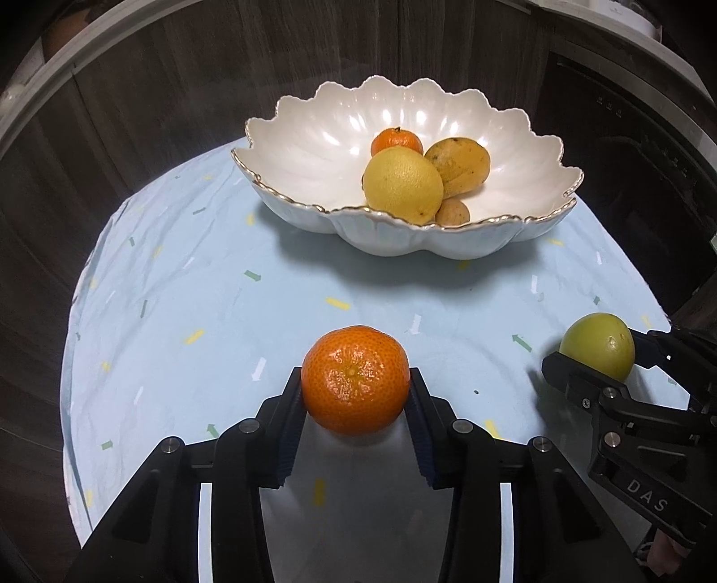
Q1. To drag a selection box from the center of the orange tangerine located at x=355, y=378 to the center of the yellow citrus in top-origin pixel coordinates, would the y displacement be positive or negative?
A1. negative

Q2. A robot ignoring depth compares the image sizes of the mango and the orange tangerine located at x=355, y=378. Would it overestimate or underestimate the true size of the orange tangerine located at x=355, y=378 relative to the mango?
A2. overestimate

